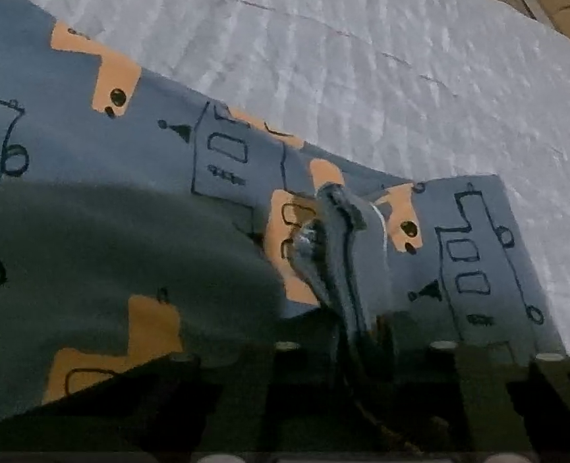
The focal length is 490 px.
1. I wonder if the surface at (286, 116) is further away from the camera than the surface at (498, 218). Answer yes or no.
Yes.
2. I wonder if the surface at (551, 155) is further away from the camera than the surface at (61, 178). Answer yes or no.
Yes.
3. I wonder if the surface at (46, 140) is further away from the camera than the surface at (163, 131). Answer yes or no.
No.
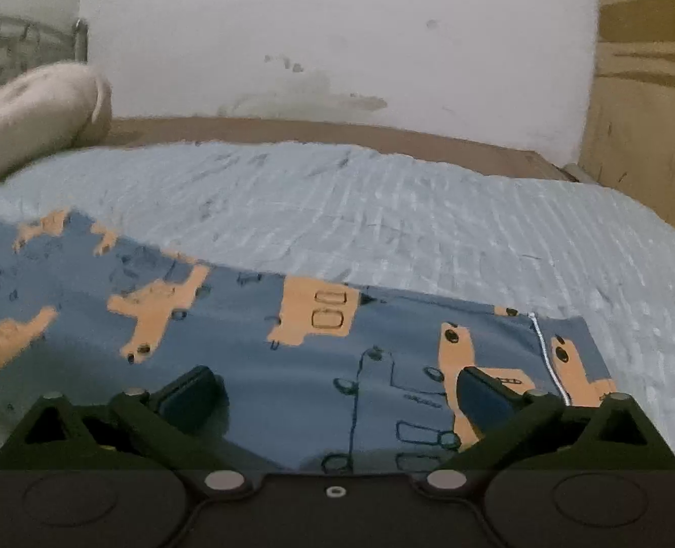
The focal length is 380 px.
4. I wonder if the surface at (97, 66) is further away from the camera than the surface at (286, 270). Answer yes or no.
Yes.
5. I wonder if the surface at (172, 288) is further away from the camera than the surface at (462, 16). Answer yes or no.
No.
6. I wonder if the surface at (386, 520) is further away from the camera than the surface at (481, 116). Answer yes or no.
No.
